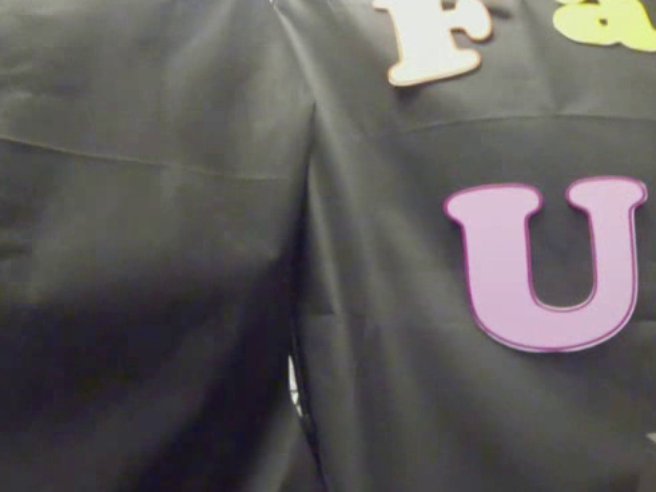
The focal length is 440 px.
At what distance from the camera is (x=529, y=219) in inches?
17.01

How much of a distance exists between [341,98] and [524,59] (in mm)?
228

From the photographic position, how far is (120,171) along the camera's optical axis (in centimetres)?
36.1

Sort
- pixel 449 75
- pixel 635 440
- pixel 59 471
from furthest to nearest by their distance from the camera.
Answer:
pixel 449 75 → pixel 635 440 → pixel 59 471

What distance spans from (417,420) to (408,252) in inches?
8.50

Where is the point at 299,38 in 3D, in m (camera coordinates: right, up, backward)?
(-0.052, 0.338, -0.551)

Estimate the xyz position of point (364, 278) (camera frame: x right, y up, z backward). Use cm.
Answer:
(4.0, -4.2, -48.8)

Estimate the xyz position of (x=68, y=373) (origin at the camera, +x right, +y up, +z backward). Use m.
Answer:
(-0.204, -0.096, -0.281)

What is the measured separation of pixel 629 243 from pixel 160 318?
47.6 cm

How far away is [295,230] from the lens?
1.729 ft

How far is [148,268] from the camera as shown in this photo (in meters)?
0.370

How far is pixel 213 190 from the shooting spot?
1.510ft

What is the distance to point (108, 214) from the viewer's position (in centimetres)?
34.3

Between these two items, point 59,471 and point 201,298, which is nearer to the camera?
point 59,471

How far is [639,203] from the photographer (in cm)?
38.7

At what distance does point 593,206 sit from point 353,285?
28.5cm

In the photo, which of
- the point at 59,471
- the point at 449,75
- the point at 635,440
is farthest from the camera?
the point at 449,75

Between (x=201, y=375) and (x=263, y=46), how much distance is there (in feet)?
1.554

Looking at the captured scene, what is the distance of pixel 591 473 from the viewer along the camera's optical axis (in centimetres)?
35.7

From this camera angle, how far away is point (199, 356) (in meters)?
0.411

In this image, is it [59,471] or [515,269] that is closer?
[59,471]

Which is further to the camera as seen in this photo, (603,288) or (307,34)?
(307,34)

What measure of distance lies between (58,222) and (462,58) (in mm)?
468
